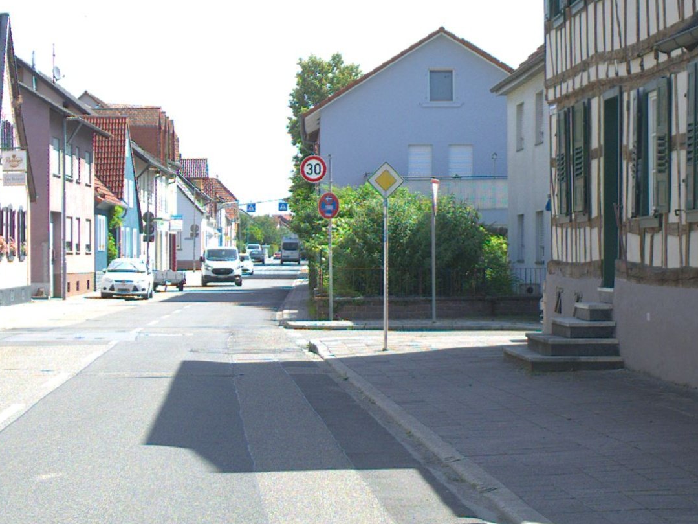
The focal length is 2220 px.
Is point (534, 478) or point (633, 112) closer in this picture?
point (534, 478)

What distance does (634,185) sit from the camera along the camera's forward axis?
28.0 metres

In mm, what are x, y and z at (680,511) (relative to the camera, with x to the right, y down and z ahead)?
(1900, 1418, 12794)

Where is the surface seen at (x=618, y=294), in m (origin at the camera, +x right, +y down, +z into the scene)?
(3.39, 0.40, 28.02)

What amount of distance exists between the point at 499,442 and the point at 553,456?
54.0 inches

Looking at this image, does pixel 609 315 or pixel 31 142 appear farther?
pixel 31 142

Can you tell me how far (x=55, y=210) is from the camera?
77747mm

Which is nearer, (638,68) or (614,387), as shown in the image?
(614,387)

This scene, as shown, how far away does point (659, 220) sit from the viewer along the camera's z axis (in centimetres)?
2535

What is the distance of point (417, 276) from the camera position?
1972 inches

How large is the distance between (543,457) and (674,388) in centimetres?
678

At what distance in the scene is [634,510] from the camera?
42.3 ft

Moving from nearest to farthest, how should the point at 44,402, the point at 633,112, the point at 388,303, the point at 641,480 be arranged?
the point at 641,480, the point at 44,402, the point at 633,112, the point at 388,303

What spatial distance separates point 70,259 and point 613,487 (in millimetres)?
64820

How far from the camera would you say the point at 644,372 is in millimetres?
25642

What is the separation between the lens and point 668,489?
13849mm

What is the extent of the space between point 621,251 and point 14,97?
1536 inches

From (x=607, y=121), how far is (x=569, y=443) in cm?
1352

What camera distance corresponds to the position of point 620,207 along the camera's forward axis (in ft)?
94.0

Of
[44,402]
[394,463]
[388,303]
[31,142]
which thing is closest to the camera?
[394,463]

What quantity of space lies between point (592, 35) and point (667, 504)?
1834cm

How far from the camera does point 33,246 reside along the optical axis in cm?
6753

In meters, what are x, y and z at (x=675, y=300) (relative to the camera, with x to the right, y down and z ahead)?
(3.50, 0.41, 24.03)
